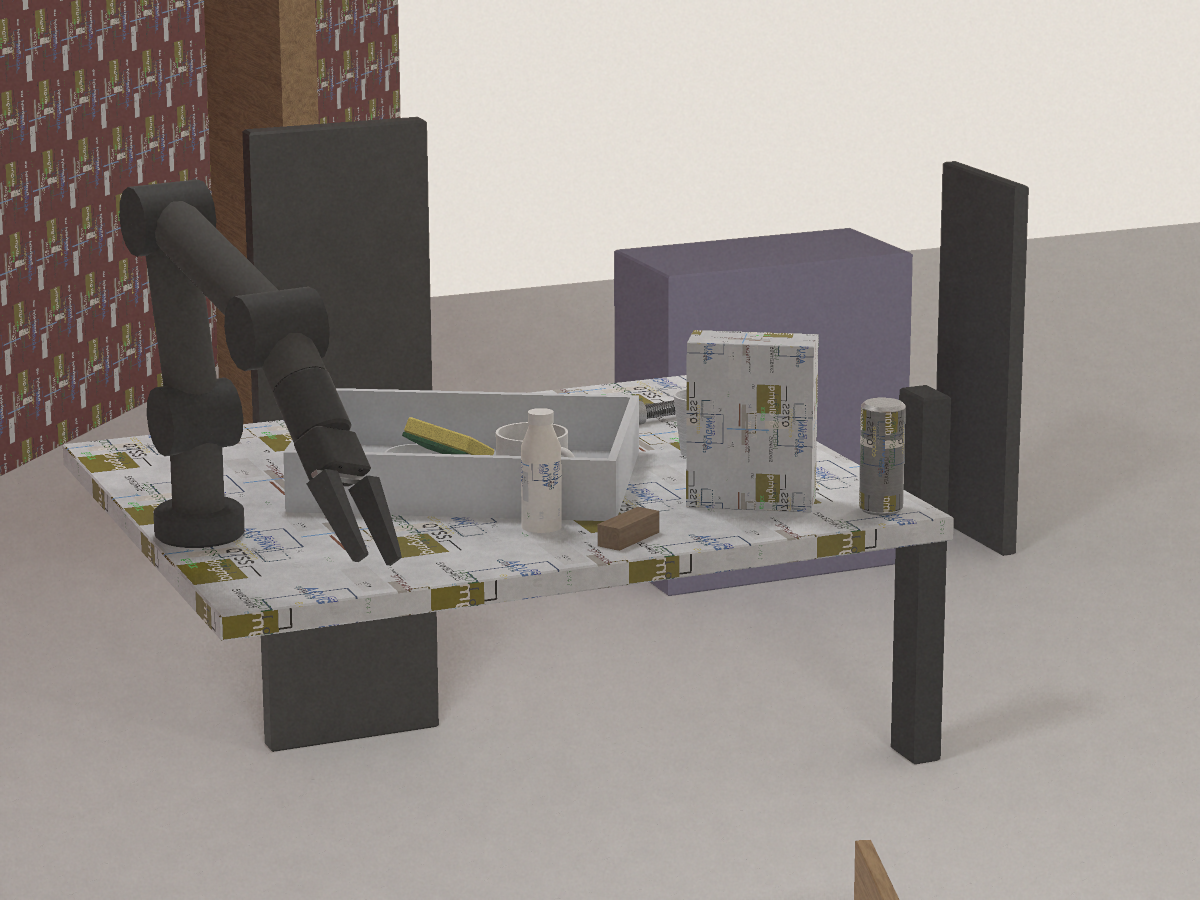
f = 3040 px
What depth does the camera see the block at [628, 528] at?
3.52 metres
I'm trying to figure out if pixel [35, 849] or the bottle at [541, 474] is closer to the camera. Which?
the bottle at [541, 474]
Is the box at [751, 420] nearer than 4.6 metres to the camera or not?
yes
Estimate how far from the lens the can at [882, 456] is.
3.62 metres
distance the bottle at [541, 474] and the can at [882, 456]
0.41 metres
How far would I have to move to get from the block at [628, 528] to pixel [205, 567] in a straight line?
0.49 metres
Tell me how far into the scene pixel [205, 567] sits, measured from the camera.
3.46 metres
